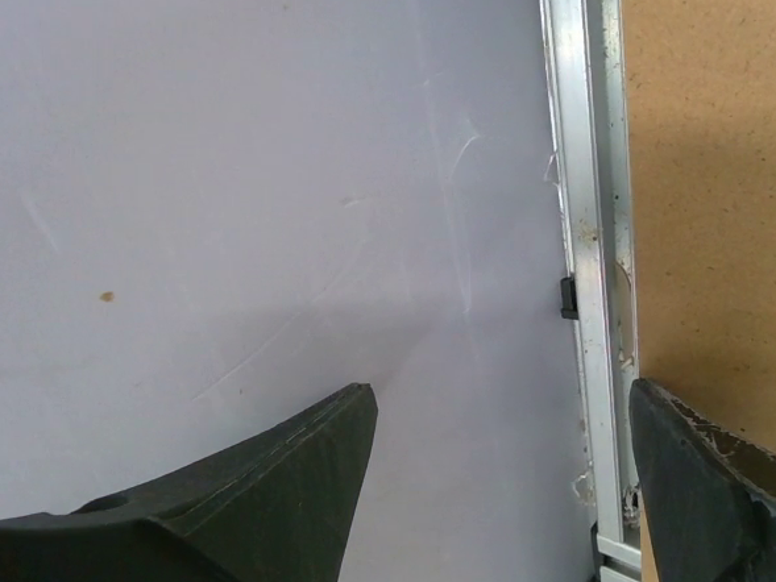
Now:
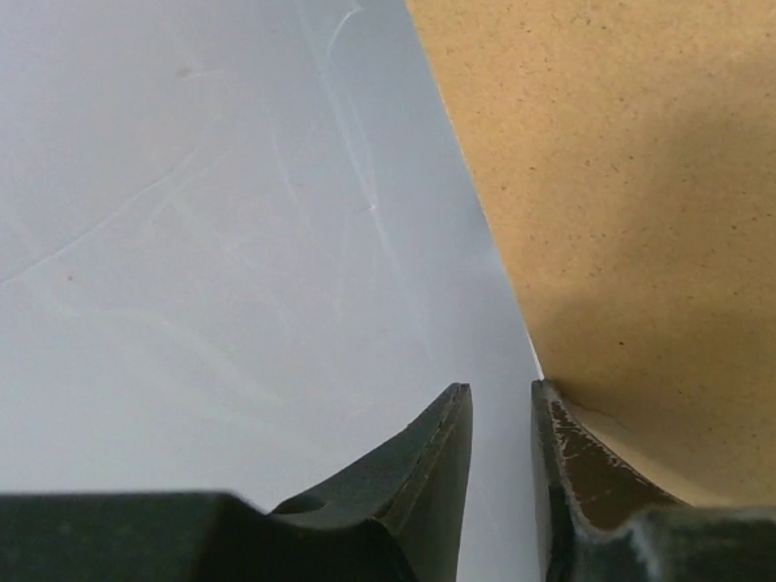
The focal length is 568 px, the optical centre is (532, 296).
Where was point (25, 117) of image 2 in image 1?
[228, 251]
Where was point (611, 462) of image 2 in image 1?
on the gripper
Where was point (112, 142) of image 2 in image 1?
[286, 268]
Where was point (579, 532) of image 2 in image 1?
on the gripper
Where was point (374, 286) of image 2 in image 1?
[461, 379]
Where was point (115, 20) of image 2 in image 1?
[302, 160]
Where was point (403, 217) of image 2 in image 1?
[489, 317]
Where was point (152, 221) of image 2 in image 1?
[305, 335]
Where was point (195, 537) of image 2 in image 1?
on the gripper
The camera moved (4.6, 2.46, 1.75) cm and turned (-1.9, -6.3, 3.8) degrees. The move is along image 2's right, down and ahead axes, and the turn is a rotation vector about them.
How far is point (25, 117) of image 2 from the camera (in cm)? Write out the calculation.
Match in image 1: (228, 251)
Lens distortion: small
Corrected for the turn = (228, 251) rotated by (1.9, 6.3, -3.8) degrees = (301, 252)
Shift in x = 301 - 25 = 276 px
Pixels from centre = 301 - 532 = -231 px
Depth = (focal length * move right - pixels from centre * move ahead) / shift = (568 * 4.6 - (-231) * 1.75) / 276 = (2612.8 - (-404.25)) / 276 = 3017.05 / 276 = 10.9 cm
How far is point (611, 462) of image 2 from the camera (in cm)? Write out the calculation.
Match in image 1: it moves with the camera, so can't triangulate
Depth by eye ≈ 8.9 cm
